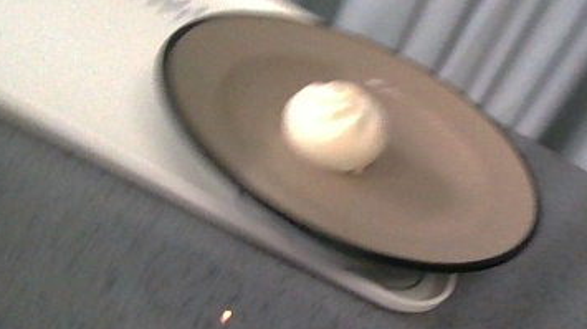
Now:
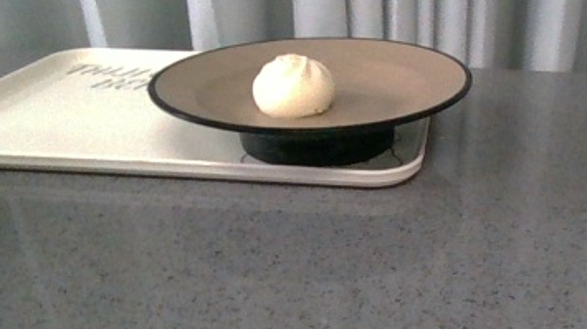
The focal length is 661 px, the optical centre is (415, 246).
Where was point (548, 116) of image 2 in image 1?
[581, 250]
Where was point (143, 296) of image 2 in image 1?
out of view
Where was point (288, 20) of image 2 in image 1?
out of view
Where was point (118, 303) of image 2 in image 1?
out of view
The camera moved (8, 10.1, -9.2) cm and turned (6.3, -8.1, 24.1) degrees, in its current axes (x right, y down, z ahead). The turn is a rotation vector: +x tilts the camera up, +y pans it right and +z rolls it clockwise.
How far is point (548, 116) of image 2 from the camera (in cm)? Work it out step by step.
Same point in image 1: (581, 250)
Lens distortion: small
Corrected for the turn = (581, 250) rotated by (-6.3, 8.1, -24.1) degrees = (684, 231)
Parallax in x = 684 − 548 = 136 px
Pixels from centre = 684 − 415 = 269 px
Depth = (focal length × move right − pixels from centre × move ahead) / parallax = (661 × 8 − 269 × (-9.2)) / 136 = (5288 − (-2474.8)) / 136 = 7762.8 / 136 = 57.1 cm
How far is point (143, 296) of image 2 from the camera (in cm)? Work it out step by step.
Same point in image 1: out of view, so can't triangulate
Depth by eye ≈ 32.4 cm
